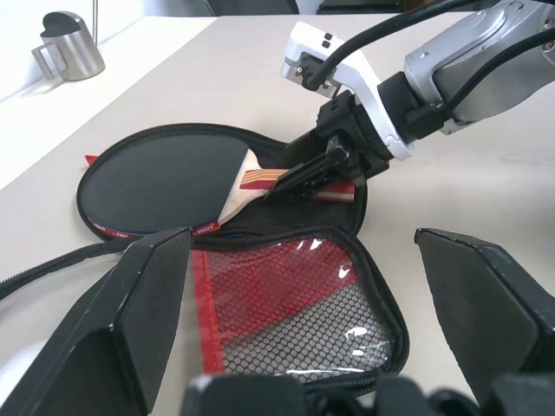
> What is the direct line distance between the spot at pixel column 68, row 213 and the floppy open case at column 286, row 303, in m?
0.260
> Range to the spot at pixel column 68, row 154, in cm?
44.1
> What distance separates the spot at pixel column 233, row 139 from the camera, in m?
0.390
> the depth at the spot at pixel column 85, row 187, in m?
0.356
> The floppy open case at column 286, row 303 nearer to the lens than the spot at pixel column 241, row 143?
yes
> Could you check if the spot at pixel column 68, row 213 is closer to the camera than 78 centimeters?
yes
